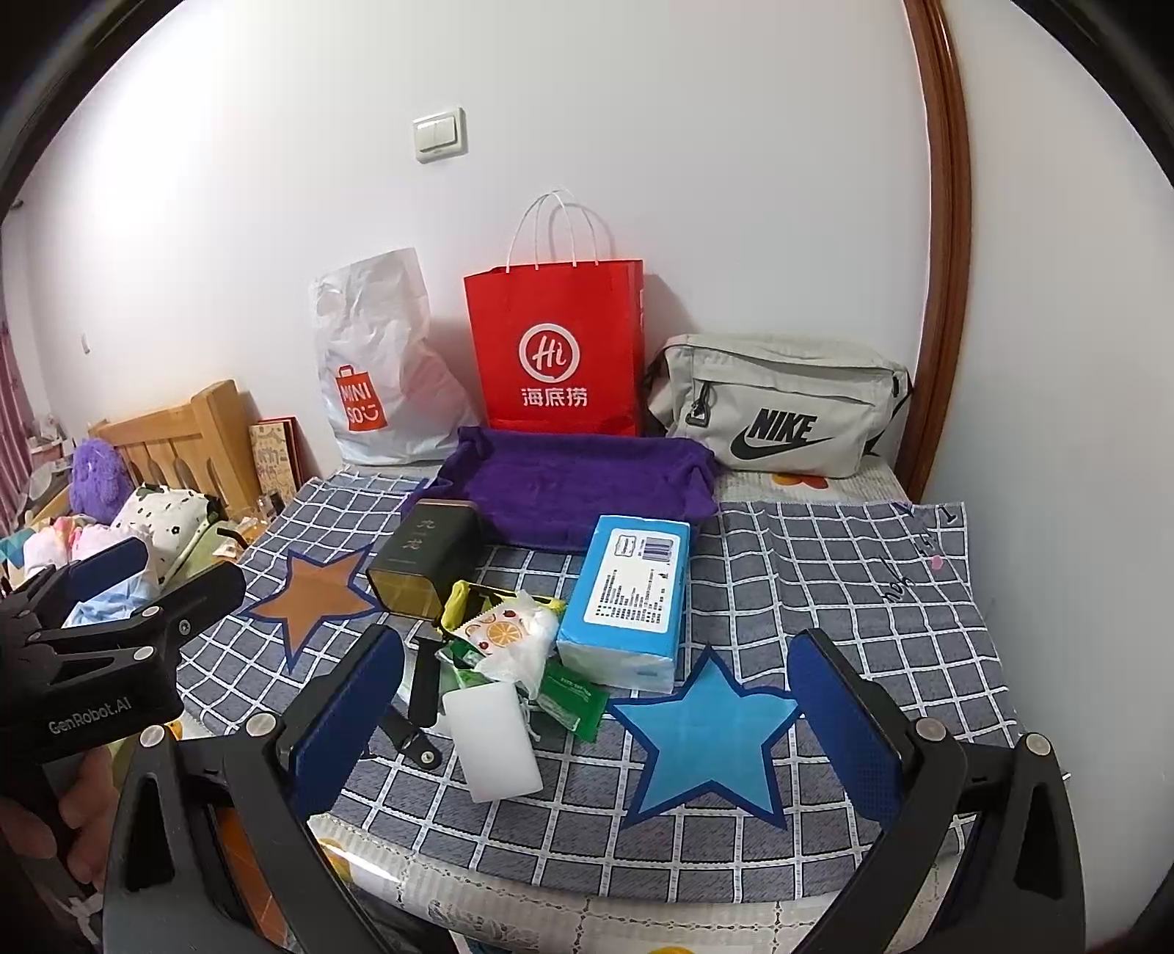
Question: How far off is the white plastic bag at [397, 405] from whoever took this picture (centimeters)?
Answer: 57.8 cm.

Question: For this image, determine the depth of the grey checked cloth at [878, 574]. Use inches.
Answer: 16.5 in.

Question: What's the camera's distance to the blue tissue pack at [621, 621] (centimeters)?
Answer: 33.3 cm.

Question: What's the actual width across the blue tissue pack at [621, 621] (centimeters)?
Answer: 8.9 cm.

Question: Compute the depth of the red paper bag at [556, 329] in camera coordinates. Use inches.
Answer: 22.4 in.

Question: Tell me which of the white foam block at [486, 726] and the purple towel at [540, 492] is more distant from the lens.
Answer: The purple towel.

